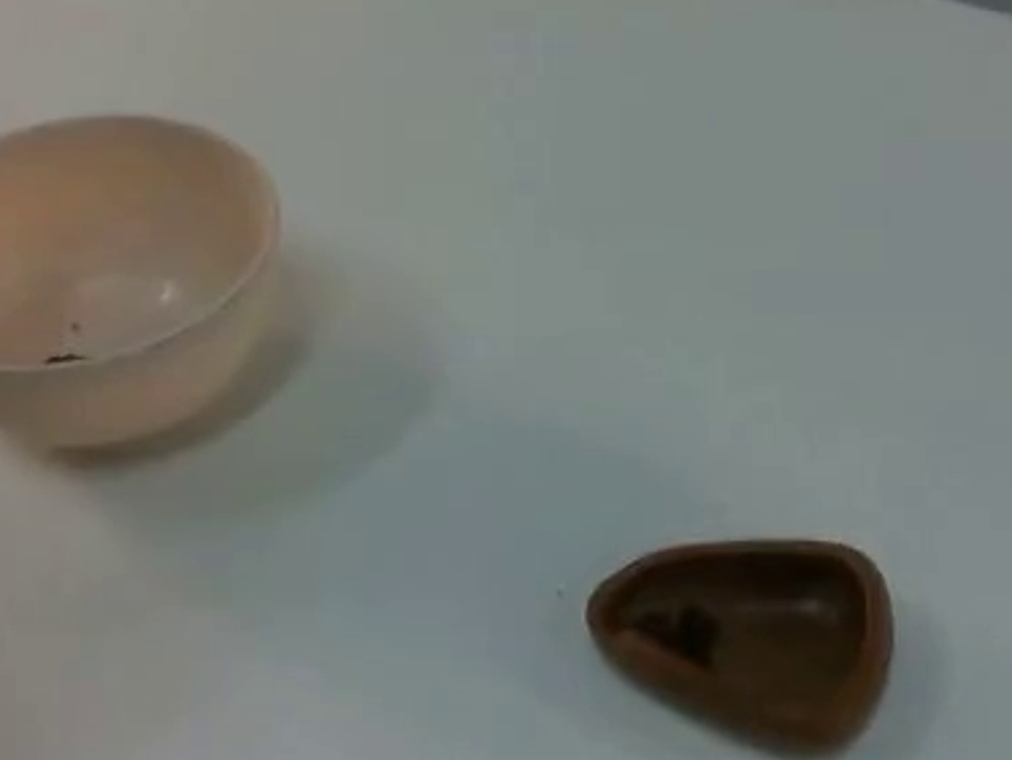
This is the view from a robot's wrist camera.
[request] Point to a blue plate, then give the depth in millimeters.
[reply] I can't answer that: there isn't a blue plate in the photo.
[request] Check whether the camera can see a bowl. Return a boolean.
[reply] true
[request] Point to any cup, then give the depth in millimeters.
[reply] (748, 642), 523 mm
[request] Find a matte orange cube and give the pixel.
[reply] I can't find the matte orange cube in this picture.
